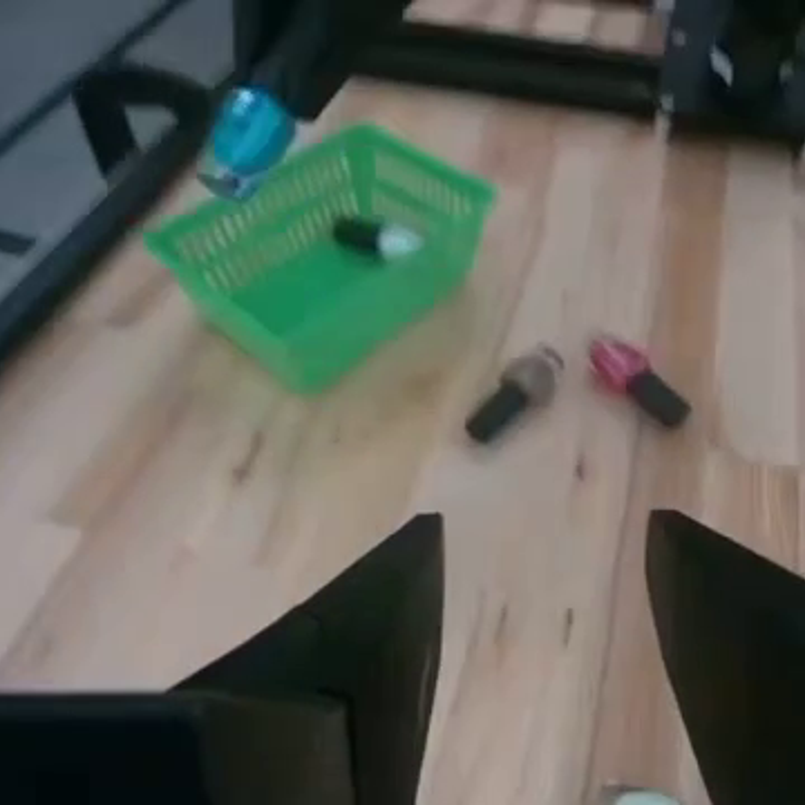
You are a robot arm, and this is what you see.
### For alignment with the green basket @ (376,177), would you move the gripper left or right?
left

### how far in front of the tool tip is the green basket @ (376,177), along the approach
362 millimeters

